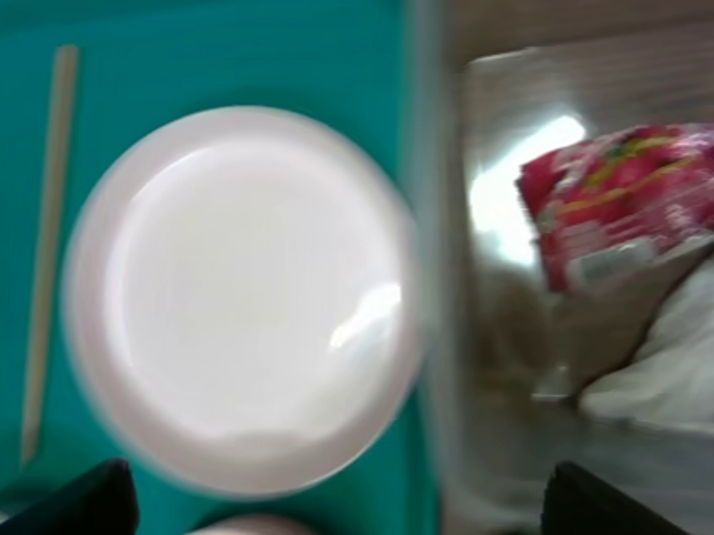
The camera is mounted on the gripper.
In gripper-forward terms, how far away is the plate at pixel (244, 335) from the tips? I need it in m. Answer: Approximately 0.165 meters.
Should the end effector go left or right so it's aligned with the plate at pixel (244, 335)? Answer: Left, I think.
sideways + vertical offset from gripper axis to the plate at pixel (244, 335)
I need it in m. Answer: It's 0.047 meters left and 0.062 meters down in the gripper's frame.
